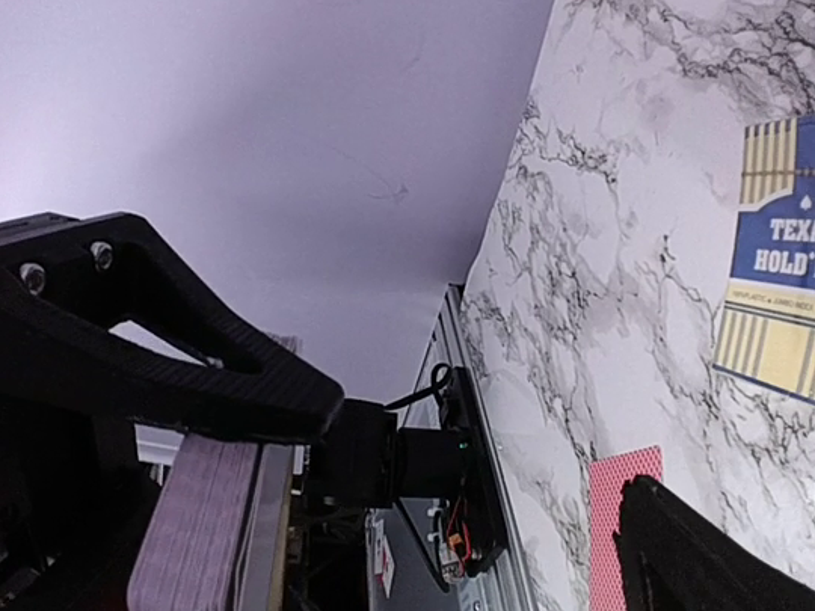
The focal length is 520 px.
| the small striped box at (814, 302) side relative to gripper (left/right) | Right |
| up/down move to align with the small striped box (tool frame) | Up 2.1 cm |
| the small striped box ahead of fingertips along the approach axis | 4.2 cm |
